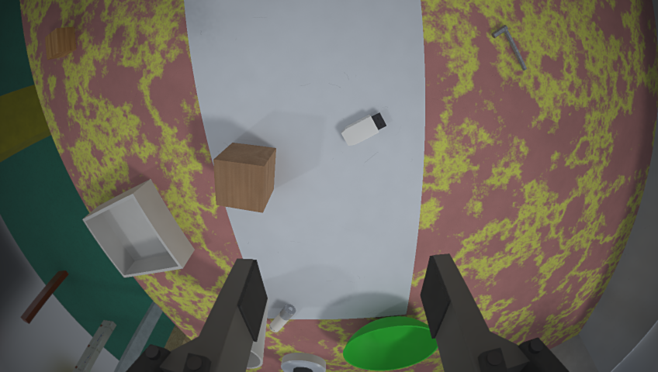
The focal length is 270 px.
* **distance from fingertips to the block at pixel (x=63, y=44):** 40.2 cm
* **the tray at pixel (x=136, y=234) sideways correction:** left 29.9 cm
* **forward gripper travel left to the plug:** 16.8 cm
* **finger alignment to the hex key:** right 16.8 cm, then up 11.8 cm
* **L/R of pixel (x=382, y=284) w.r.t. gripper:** right
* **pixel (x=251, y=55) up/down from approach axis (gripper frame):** up 8.8 cm
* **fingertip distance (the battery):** 31.5 cm
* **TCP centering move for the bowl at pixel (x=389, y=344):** right 9.6 cm, then down 35.4 cm
